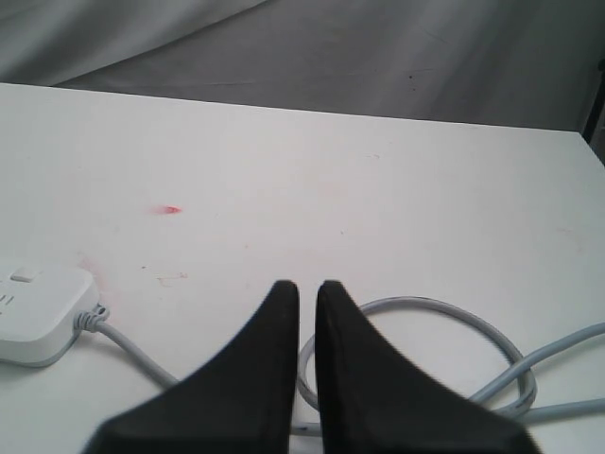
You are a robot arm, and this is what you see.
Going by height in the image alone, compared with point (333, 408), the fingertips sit higher.
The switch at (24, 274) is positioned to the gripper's left.
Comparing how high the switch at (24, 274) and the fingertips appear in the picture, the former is higher.
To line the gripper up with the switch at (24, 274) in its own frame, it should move 20 cm left and 9 cm down.
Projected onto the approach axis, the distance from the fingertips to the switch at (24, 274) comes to 20 cm.
